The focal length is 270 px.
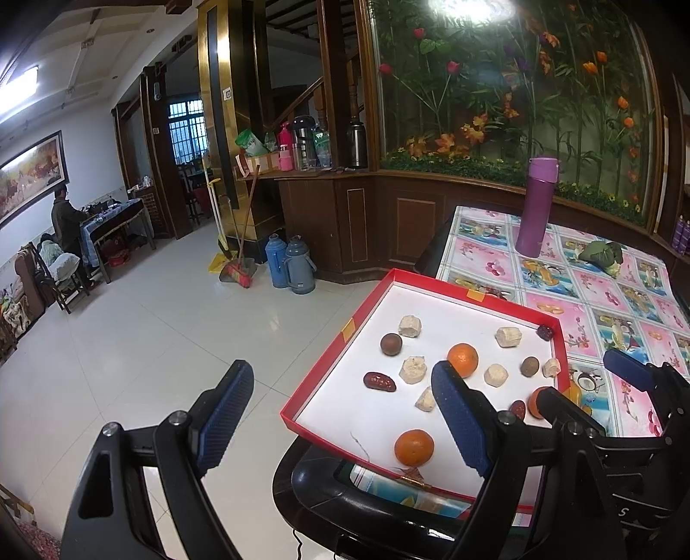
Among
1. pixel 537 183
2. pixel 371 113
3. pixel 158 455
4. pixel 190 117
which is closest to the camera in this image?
pixel 158 455

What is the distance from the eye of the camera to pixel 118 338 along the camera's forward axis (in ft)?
4.864

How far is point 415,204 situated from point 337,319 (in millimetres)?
805

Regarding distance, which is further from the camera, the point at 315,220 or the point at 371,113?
the point at 315,220

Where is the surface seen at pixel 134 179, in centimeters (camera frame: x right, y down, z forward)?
(-345.2, -185.3, 310.9)

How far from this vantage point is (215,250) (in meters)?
2.546

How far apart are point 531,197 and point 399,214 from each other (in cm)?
112.2

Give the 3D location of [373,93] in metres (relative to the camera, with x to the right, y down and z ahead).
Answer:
(0.172, -1.110, 1.184)

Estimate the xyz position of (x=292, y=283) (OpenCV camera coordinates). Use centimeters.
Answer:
(-33.5, -5.2, 175.1)

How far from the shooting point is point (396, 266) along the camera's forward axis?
1.728 m

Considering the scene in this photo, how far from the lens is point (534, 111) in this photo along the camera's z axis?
2.825 ft

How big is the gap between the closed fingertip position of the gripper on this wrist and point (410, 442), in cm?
11.1

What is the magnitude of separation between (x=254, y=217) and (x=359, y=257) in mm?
918

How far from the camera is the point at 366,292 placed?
1718 millimetres

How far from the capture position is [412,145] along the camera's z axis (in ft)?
4.318

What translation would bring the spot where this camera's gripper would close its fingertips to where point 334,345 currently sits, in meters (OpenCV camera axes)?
(-0.008, 0.020, 0.139)

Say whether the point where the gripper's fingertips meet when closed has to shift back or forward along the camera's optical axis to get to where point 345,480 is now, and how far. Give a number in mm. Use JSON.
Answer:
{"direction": "forward", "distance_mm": 52}

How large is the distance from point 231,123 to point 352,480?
214.8 cm

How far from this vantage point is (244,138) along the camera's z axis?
1.525 metres

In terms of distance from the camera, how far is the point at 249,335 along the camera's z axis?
1.480m

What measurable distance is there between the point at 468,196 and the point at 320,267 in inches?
41.99

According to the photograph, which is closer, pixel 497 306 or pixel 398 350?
pixel 398 350

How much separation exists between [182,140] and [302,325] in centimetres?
487.8

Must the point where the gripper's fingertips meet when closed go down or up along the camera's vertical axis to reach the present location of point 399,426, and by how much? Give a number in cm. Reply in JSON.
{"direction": "down", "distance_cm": 8.8}

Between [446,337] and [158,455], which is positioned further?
[446,337]

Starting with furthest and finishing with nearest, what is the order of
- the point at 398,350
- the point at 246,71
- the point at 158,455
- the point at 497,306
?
the point at 246,71 → the point at 497,306 → the point at 398,350 → the point at 158,455

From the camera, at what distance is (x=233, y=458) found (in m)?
0.865
